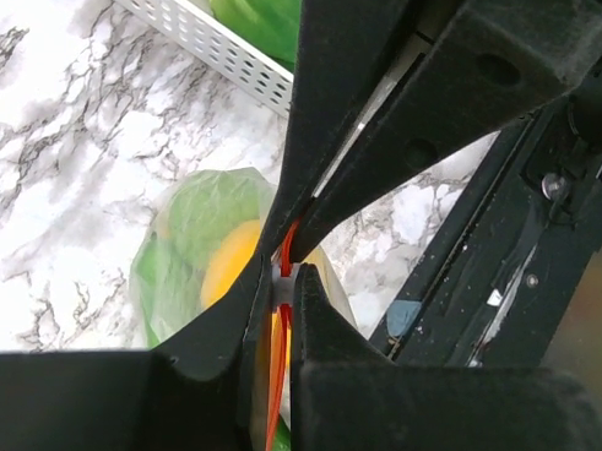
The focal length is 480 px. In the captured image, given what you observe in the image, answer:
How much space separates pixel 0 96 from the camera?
0.36 meters

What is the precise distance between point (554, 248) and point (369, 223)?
7.64 inches

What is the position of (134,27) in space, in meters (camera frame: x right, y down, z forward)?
(-0.140, -0.166, 0.397)

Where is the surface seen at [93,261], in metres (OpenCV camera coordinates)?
(-0.158, 0.027, 0.367)

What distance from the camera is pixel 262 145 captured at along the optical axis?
41.1cm

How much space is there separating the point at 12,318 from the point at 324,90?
1.106 ft

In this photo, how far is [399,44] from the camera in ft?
0.31

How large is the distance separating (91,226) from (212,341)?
0.32 metres

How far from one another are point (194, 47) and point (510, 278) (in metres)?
0.35

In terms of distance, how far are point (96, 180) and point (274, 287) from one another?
0.999 ft

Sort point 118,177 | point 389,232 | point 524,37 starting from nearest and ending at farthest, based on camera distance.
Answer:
point 524,37, point 118,177, point 389,232

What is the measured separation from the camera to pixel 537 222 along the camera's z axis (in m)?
0.47

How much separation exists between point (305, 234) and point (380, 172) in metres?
0.04

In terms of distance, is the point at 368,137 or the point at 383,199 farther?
the point at 383,199

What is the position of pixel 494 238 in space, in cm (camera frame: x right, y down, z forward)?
(18.5, 1.2, 45.6)

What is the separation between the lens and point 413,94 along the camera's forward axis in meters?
0.10

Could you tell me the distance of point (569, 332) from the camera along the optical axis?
0.46 meters

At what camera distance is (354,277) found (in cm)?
41.6

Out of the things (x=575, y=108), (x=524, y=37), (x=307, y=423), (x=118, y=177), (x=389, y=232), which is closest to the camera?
(x=307, y=423)

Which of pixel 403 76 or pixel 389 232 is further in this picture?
pixel 389 232

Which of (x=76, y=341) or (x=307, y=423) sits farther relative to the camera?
(x=76, y=341)

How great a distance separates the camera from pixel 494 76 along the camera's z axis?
0.08 meters

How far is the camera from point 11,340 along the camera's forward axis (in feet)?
1.14
